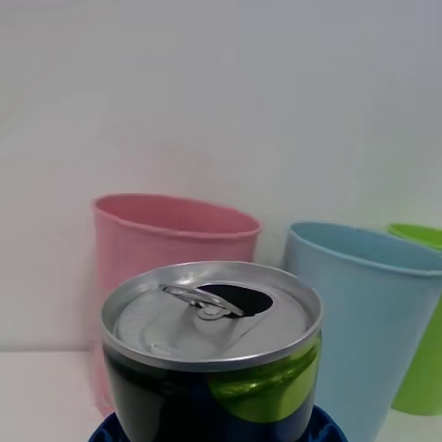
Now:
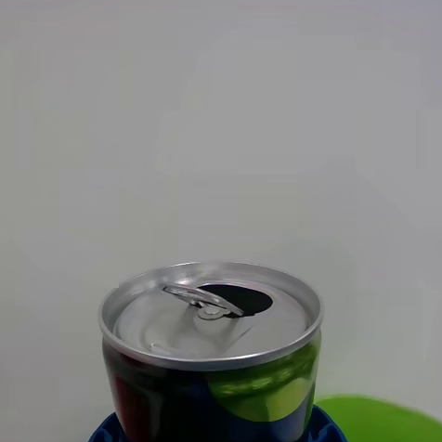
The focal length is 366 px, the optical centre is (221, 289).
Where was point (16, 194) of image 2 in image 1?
[263, 47]
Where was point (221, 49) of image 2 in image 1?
out of view
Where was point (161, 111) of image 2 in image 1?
[342, 2]
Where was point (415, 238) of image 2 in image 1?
out of view
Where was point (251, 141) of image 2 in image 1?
[391, 25]
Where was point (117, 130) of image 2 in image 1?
[318, 13]
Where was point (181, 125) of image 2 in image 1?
[352, 12]
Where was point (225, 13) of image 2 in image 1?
out of view
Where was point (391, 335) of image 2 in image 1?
out of view
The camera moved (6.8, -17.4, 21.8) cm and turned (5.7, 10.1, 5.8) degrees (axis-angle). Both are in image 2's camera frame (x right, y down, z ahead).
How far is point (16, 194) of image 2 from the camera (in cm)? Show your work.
In image 1: (263, 47)
Lens distortion: small
With the camera's turn undone = (263, 47) rotated by (-5.7, -10.1, -5.8) degrees = (176, 96)
Shift in x = 176 - 16 = 160 px
Pixels from centre = 176 - 221 = -45 px
Depth = (focal length * move right - pixels from centre * move ahead) / shift = (366 * 6.8 - (-45) * 21.8) / 160 = (2488.8 - (-981)) / 160 = 3469.8 / 160 = 21.7 cm
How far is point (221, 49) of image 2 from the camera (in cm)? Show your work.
In image 1: out of view, so can't triangulate
Depth ≈ 23.7 cm
